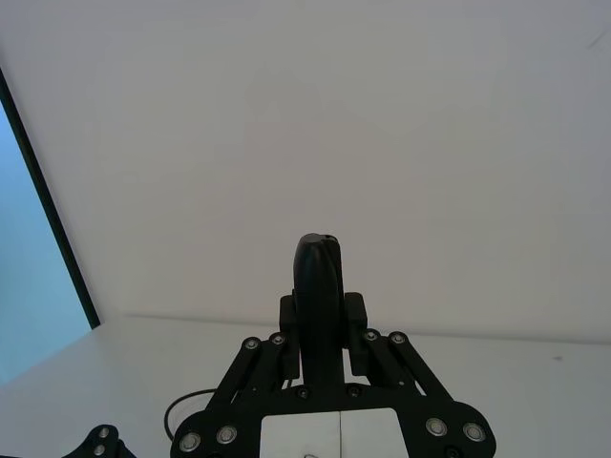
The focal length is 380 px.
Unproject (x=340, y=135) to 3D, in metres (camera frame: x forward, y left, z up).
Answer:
(0.513, -0.045, 0.129)

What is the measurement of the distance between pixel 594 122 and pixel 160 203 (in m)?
0.629

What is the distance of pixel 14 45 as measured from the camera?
0.627 metres

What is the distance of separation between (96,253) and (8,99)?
1.045 feet

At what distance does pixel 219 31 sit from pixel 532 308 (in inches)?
22.73

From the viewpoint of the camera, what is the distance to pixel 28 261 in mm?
872

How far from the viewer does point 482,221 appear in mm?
489

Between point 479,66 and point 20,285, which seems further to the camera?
point 20,285

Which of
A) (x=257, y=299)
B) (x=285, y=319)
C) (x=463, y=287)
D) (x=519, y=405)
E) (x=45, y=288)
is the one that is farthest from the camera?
(x=45, y=288)

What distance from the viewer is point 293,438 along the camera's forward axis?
0.096m

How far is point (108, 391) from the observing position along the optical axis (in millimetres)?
535

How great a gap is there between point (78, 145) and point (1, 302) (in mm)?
599

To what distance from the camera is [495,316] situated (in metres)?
0.530

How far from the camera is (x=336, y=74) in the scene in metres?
0.490

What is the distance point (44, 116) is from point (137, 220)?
24.7cm

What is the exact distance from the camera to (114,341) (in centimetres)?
65.9

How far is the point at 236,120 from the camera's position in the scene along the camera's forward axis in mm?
556

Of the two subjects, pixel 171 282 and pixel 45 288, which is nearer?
pixel 171 282

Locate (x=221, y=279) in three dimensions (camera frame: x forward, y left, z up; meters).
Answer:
(0.674, 0.155, -0.090)

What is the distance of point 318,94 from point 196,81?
19.0 cm

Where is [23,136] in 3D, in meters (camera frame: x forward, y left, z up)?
(0.699, 0.535, 0.174)

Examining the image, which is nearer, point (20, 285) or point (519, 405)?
point (519, 405)

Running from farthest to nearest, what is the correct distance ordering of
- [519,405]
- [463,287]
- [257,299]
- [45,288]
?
[45,288] → [257,299] → [463,287] → [519,405]
